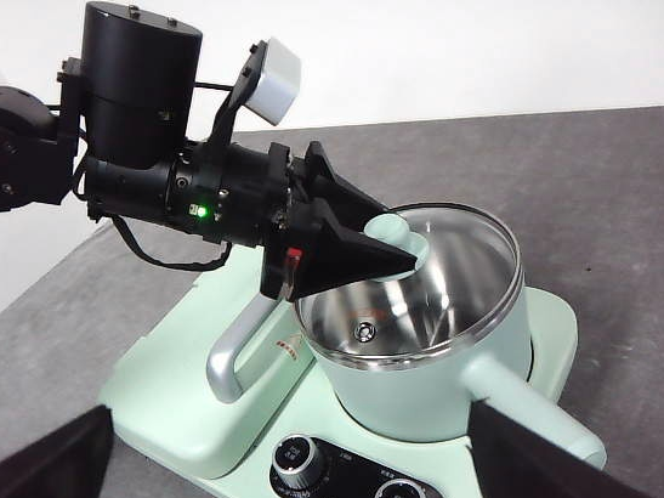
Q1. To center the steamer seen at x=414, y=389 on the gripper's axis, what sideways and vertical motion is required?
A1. Right 77mm, down 109mm.

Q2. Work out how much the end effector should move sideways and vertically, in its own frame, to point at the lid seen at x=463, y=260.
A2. Right 122mm, down 49mm.

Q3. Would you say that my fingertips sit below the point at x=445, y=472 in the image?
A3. No.

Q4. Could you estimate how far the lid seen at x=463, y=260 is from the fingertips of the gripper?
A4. 295mm.

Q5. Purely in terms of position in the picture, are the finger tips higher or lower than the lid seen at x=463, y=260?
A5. Lower.

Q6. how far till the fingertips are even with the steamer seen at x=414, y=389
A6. 191mm.

